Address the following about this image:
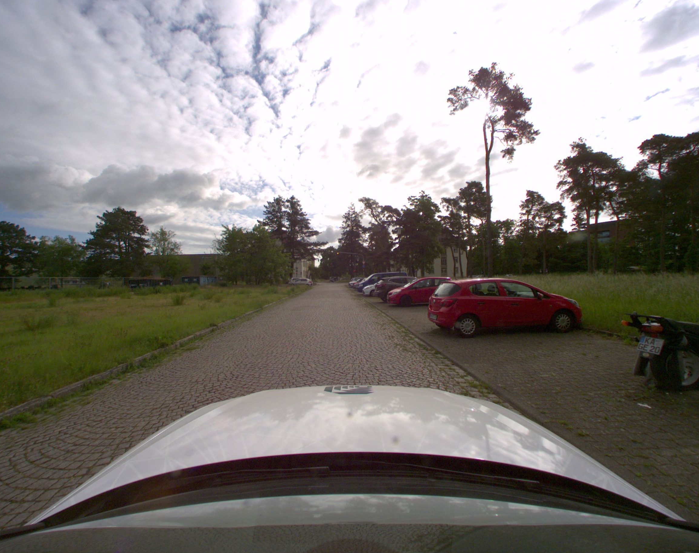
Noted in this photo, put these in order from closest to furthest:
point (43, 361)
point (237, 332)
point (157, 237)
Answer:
1. point (43, 361)
2. point (237, 332)
3. point (157, 237)

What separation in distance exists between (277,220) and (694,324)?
222 ft

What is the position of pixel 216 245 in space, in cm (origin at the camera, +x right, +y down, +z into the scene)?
(-2170, -495, 4713)

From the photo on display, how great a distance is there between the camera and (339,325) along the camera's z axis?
30.5ft

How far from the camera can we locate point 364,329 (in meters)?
8.55

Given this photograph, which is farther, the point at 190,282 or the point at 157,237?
the point at 157,237

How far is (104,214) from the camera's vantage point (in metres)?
68.2

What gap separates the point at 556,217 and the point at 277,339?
75397 mm

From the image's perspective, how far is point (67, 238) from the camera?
6841 centimetres

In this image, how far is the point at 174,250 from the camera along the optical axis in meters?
72.5

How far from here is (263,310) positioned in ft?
49.6

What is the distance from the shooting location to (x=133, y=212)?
70.9m

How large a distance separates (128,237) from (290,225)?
1455 inches

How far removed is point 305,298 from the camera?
911 inches

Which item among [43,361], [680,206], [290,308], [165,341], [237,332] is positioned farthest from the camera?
[680,206]

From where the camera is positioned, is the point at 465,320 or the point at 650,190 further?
the point at 650,190

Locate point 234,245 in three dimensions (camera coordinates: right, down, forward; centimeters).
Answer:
(-1818, -476, 4601)

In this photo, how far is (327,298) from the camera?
21.7 meters

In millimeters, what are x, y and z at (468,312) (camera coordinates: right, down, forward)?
(3110, 931, 7718)

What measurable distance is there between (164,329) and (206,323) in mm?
1823

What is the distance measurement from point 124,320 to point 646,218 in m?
75.0

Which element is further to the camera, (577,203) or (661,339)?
(577,203)

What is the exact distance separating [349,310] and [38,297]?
26504mm
